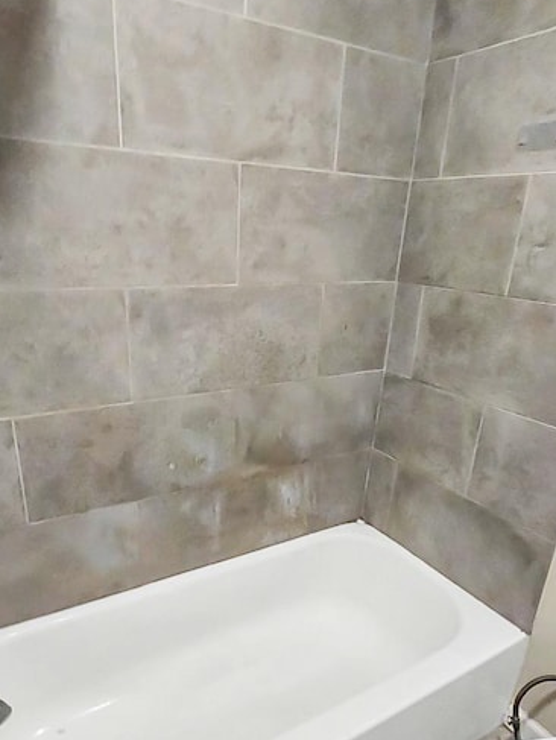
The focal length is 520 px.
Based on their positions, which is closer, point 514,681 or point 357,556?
point 514,681

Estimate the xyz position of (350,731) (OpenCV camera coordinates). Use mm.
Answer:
(157, 790, 1046)

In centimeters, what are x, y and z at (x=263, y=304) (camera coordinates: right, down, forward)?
(-4, -17, 149)

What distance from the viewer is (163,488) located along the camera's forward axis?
147cm

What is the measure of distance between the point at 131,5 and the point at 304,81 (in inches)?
17.2

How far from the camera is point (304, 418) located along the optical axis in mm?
1666

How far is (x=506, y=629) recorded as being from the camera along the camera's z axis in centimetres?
139

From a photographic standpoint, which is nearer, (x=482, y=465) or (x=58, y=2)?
(x=58, y=2)

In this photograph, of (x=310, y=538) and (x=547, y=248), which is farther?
(x=310, y=538)

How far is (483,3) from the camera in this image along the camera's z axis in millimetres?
1434

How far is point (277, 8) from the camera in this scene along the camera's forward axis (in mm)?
1339

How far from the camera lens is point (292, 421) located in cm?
164

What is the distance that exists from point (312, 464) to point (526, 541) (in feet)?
2.24

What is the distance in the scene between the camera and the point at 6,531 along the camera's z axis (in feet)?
4.16

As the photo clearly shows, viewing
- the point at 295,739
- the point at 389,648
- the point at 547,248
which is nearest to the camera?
the point at 295,739

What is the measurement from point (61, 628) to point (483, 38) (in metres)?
1.89

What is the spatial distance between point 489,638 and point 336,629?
21.8 inches

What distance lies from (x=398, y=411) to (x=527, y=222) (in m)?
0.67

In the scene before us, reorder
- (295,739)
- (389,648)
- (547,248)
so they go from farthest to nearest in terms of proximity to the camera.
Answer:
(389,648) > (547,248) > (295,739)

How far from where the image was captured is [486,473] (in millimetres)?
1474

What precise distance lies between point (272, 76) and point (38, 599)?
1.46 metres

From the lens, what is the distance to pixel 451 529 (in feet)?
5.22

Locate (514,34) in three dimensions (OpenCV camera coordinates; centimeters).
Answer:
(57, -79, 136)
